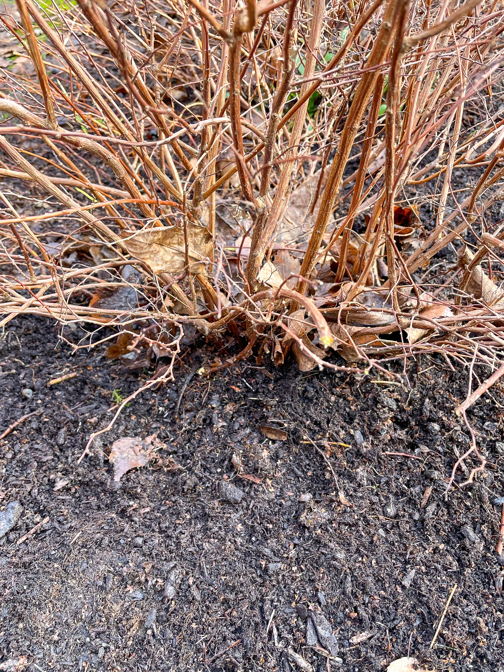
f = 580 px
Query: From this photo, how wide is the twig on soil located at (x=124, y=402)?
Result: 0.4 centimeters
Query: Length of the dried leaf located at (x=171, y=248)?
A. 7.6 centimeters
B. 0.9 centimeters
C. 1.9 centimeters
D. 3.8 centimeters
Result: A
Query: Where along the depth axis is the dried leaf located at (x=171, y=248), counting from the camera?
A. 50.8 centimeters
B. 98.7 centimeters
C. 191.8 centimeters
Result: A
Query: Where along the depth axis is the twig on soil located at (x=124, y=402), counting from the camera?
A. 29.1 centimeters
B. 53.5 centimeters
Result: B
